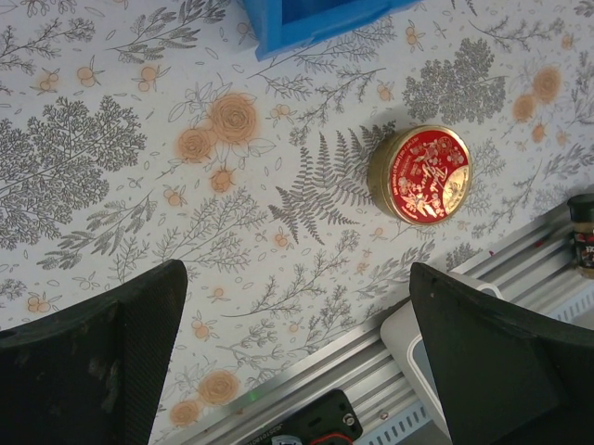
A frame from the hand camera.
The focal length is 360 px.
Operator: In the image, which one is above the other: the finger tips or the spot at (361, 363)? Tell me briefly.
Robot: The finger tips appear above the spot at (361, 363) in the image.
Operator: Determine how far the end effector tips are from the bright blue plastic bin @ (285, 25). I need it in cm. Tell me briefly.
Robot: Roughly 20.6 centimetres.
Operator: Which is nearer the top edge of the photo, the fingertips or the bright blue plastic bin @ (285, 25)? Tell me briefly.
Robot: The bright blue plastic bin @ (285, 25) is closer to the top edge than the fingertips.
